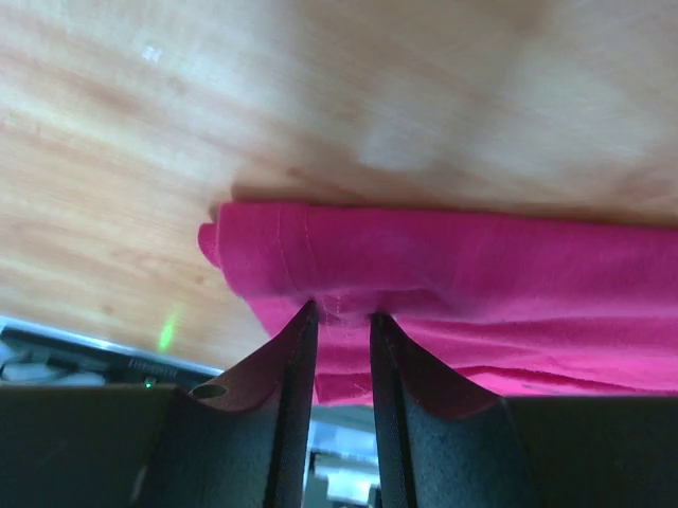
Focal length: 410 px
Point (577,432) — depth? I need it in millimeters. 31 mm
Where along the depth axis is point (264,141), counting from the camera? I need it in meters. 0.084 m
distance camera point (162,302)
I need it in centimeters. 18.7 cm
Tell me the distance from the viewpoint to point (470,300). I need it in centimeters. 11.6 cm
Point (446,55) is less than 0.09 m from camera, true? yes
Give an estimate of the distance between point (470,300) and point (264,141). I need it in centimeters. 7.0 cm
